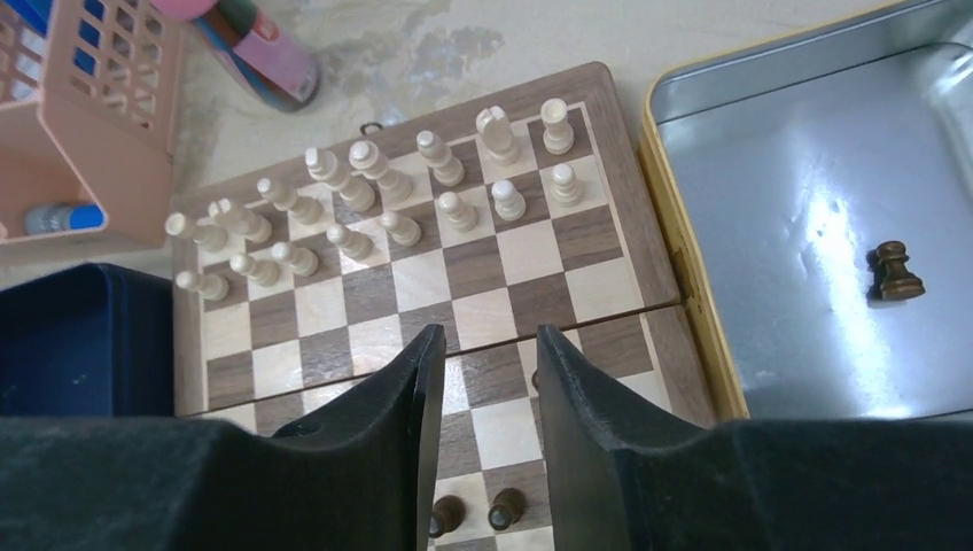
How far is the blue box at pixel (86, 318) from my fingertips, in cm?
Answer: It measures 34.6 cm.
hmm, the shiny scratched metal tin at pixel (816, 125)... left of my hand or right?
Answer: Right, no doubt.
If I wanted my jaws lined up with the dark brown pawn at pixel (508, 502), how far would I slide sideways, in cm?
Answer: From here, 0.8 cm to the right.
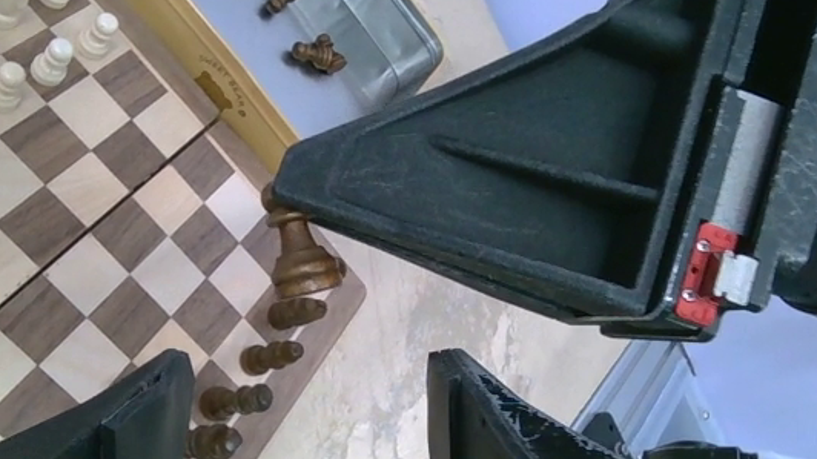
How far is the board at pixel (63, 247) from my fingertips, in cm?
Answer: It measures 20.6 cm.
